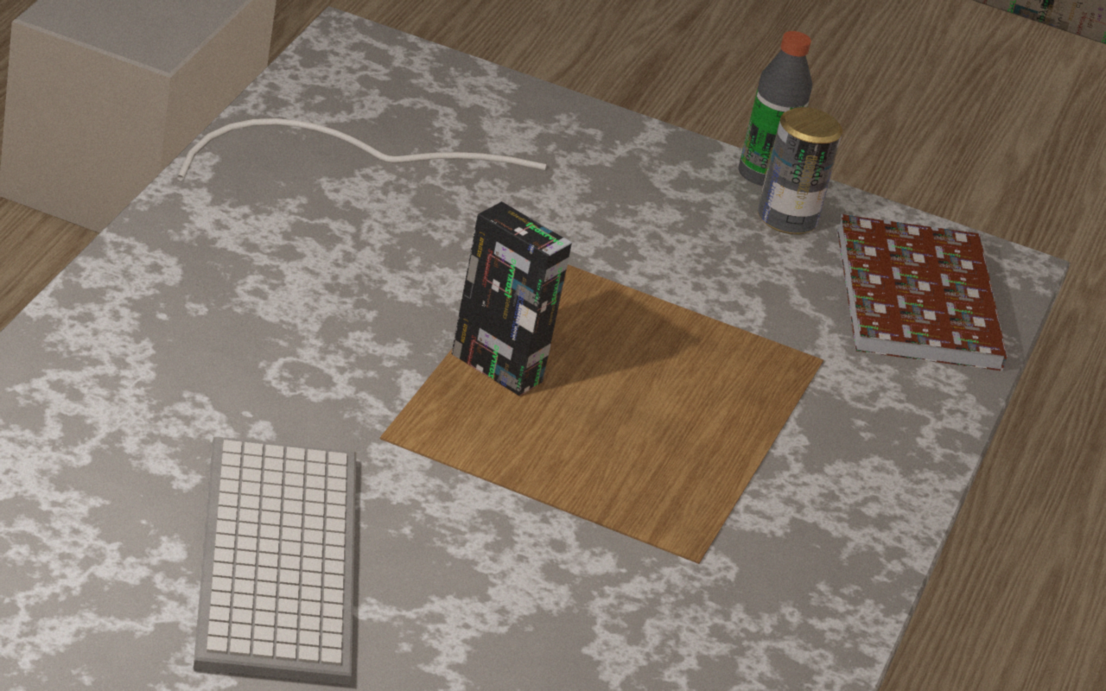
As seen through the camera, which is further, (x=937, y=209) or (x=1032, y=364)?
(x=937, y=209)

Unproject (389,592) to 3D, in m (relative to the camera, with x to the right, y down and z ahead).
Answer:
(-0.141, 0.214, 2.631)

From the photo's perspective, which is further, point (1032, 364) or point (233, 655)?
point (1032, 364)

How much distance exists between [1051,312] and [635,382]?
175.9 centimetres

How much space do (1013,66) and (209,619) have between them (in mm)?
2923

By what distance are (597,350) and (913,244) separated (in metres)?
0.418

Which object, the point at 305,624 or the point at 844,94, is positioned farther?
the point at 844,94

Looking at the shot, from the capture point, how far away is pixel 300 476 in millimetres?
2713

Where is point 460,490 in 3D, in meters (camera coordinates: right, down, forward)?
(-0.084, 0.131, 2.764)

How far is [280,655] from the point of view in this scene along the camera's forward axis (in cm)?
251.8

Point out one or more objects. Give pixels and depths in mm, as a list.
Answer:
- box (511,298): 2847 mm

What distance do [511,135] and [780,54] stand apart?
0.991ft

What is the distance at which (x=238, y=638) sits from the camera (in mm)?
2528

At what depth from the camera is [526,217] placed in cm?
284.2

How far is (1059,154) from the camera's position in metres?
4.955

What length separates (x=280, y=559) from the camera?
262.1cm

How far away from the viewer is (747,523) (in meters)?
2.796

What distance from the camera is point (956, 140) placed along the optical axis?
4934 mm
